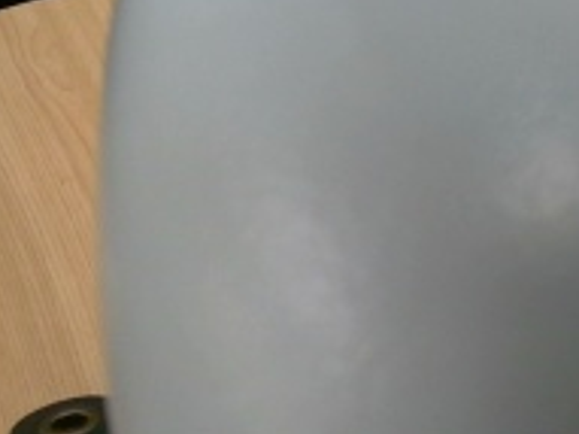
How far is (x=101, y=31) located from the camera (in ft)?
1.588

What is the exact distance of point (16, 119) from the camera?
43.1 centimetres

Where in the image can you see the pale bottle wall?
(562,271)

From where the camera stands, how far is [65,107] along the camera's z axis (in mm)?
436

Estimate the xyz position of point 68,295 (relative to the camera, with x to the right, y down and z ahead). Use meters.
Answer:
(-0.108, 0.040, 0.346)

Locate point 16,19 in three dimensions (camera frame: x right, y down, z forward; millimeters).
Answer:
(-186, -136, 497)

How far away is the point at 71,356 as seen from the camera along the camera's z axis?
32.3 cm

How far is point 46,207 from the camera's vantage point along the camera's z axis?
38.4 cm

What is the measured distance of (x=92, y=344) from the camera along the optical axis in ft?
1.073

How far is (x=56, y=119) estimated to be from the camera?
0.428 metres

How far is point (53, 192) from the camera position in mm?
391

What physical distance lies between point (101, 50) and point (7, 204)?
0.450 feet
